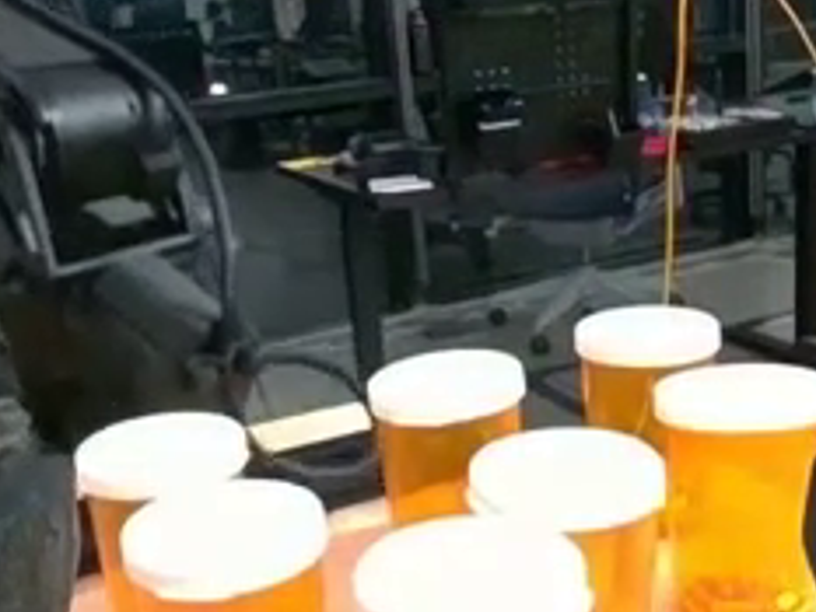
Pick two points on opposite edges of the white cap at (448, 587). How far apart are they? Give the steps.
Real span ≈ 4.5 cm
Endpoints: (355, 587), (586, 587)
Span in the image = 586 - 355 = 231 px
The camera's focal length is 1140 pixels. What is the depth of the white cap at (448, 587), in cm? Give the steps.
Depth = focal length * real span / span in the image = 1140 * 4.5 / 231 = 22.2 cm
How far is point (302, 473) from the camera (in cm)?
78.4
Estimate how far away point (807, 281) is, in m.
3.33
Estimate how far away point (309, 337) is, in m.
3.63
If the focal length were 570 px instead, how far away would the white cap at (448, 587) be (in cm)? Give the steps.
Depth = focal length * real span / span in the image = 570 * 4.5 / 231 = 11.1 cm
